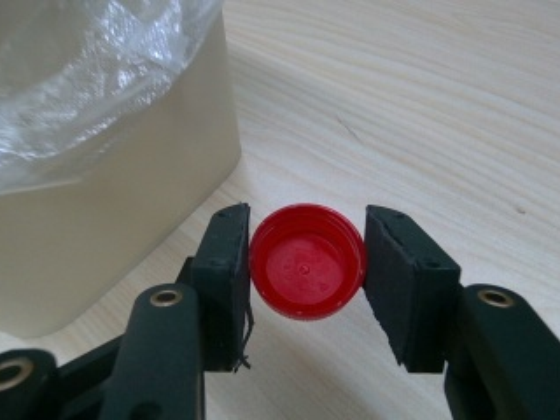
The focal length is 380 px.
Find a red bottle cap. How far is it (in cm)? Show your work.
Pixel: (307, 249)
Edge pixels: (308, 203), (308, 319)
Apparent size = 319 - 203 = 116 px
True size ≈ 2.8 cm
Depth = focal length × true size / apparent size = 380 × 2.8 / 116 = 9.2 cm
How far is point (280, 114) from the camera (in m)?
0.217
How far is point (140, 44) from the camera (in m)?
0.091
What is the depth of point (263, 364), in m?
0.142
